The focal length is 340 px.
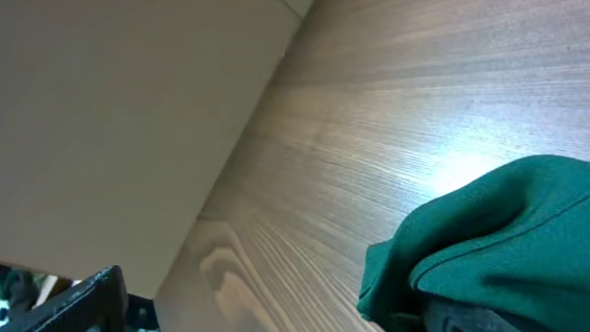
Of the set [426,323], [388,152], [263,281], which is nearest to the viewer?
[426,323]

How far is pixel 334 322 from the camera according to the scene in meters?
0.345

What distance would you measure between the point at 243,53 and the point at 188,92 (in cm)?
13.6

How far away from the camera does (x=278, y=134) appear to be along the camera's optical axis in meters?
0.598

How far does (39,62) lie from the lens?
52.9 cm

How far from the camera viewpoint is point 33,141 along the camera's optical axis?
0.551 meters

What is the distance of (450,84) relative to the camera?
1.189 feet

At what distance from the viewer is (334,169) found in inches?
17.50

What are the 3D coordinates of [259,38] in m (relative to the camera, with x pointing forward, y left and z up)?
(0.682, 0.072, 0.261)

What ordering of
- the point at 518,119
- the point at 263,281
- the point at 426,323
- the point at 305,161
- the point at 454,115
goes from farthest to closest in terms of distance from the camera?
the point at 305,161 → the point at 263,281 → the point at 454,115 → the point at 518,119 → the point at 426,323

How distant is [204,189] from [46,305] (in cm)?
65.6

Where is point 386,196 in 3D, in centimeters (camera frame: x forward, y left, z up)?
(36.3, -9.7, -3.2)

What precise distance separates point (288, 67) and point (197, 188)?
312 millimetres

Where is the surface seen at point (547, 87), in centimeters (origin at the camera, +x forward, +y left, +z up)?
(28.7, -21.0, 6.6)

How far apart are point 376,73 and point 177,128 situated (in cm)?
39.3

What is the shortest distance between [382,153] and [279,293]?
0.697 ft

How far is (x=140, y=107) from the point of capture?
2.013 feet

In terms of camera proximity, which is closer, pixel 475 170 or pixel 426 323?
pixel 426 323

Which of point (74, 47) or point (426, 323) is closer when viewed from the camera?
point (426, 323)

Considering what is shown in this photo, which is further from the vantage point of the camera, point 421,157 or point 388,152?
point 388,152

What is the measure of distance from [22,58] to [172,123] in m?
0.254

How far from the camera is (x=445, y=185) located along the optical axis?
318mm

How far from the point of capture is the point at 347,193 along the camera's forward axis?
41.0 cm
